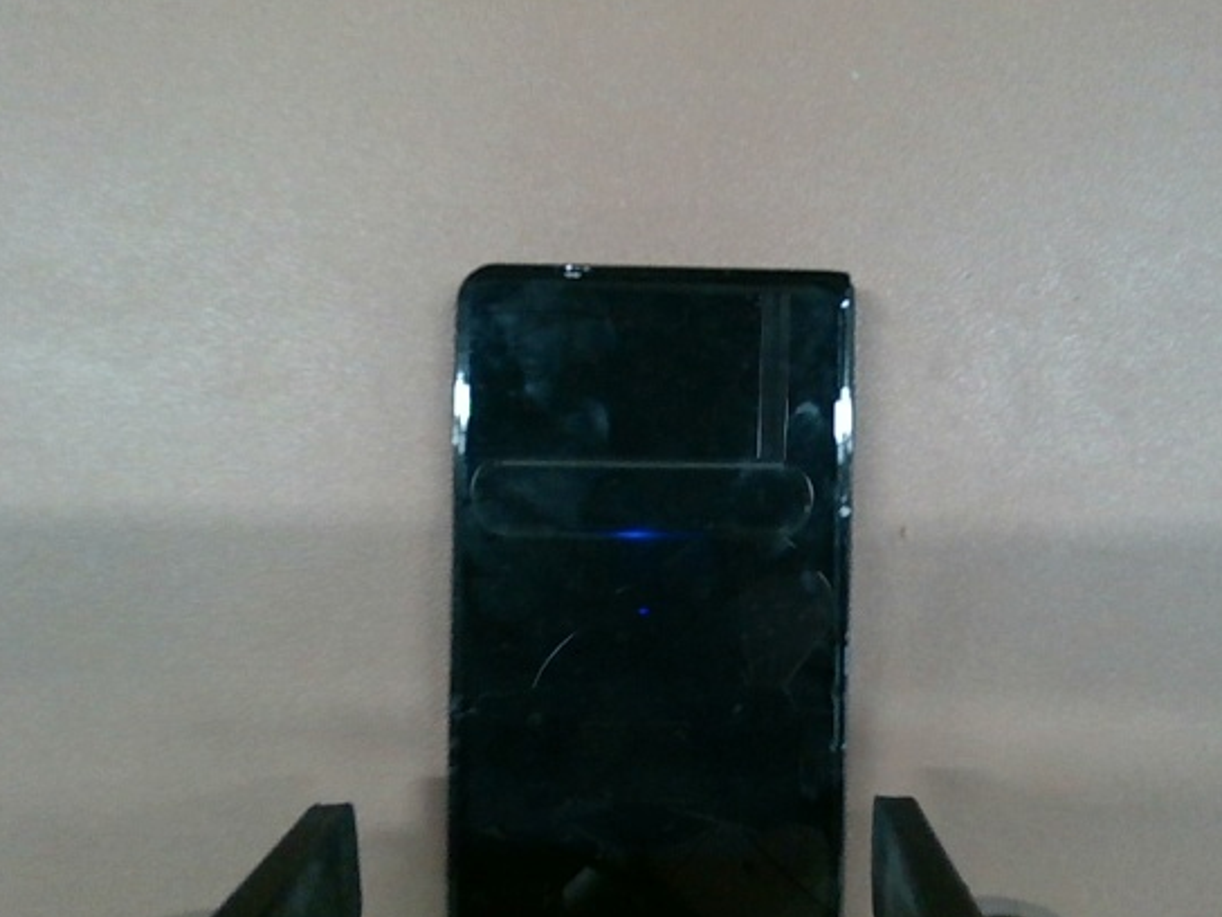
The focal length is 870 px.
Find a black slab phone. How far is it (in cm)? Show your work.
Position in the image: (654, 416)
Edge pixels: (455, 640), (846, 646)
Apparent span = √((846 − 455)² + (646 − 640)²) = 391 px
True span ≈ 7.0 cm
Depth = focal length × true span / apparent span = 870 × 7.0 / 391 = 15.6 cm
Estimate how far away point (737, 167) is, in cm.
16.4
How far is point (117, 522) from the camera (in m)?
0.161
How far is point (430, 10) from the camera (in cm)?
16.1
